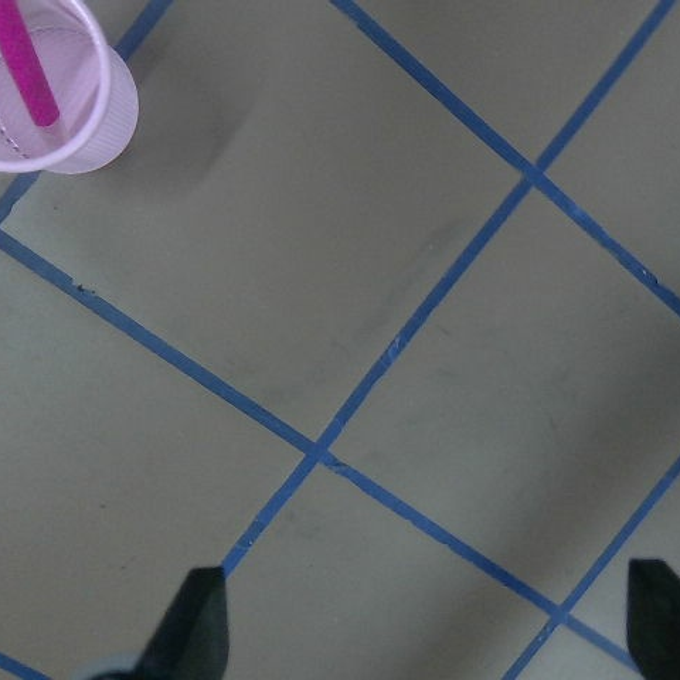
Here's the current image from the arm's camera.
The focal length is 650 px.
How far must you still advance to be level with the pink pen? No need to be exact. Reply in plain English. It's 141 mm.
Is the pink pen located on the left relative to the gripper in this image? Yes.
